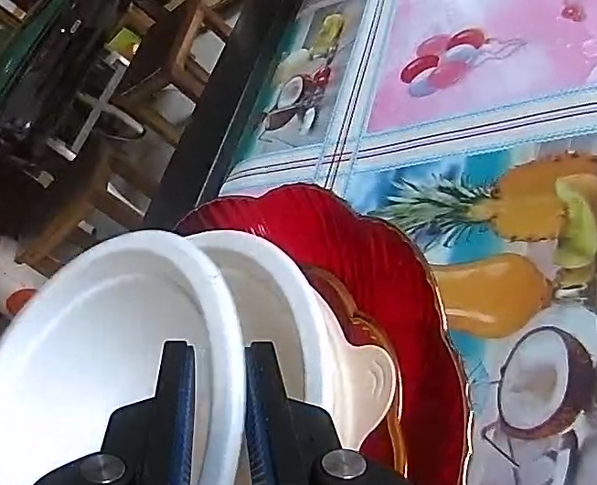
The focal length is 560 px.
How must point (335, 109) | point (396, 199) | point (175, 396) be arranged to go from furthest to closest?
point (335, 109)
point (396, 199)
point (175, 396)

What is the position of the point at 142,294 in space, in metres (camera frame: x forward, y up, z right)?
(0.158, -0.015, -0.045)

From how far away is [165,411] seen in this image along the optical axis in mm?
95

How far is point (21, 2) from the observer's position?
2873mm

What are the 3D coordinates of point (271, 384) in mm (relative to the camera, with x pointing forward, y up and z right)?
(103, -26, -5)

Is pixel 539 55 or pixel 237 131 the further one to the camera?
pixel 237 131

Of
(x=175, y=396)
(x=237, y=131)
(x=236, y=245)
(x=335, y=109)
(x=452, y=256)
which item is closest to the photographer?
(x=175, y=396)

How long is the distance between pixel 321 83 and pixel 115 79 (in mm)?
1823

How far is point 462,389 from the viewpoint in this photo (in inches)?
4.63

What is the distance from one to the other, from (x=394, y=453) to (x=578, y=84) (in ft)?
0.491

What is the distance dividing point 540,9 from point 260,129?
0.168 m

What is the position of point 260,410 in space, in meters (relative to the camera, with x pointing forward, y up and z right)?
(0.095, -0.029, -0.006)

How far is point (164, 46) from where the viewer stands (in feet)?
5.016

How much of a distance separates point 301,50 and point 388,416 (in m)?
0.262

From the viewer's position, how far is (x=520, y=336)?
0.160 m

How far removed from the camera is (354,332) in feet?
0.462

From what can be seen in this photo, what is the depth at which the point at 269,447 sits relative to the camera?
0.285ft

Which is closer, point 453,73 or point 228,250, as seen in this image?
point 228,250

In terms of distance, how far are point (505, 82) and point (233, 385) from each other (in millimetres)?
172

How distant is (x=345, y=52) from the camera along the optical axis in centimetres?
30.1

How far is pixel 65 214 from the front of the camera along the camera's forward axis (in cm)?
138.1

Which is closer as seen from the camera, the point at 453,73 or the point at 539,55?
the point at 539,55

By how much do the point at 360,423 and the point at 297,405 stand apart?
3.2 centimetres
